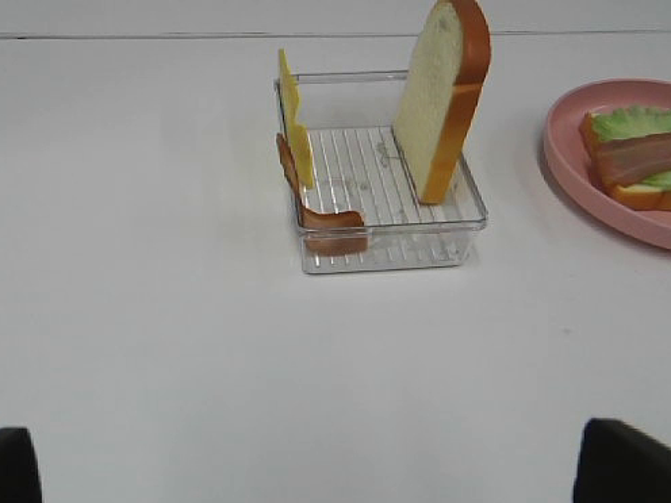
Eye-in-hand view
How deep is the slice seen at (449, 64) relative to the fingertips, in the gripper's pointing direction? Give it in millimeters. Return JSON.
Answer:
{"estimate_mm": 392}
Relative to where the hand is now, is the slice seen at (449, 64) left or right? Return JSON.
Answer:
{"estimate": "right"}
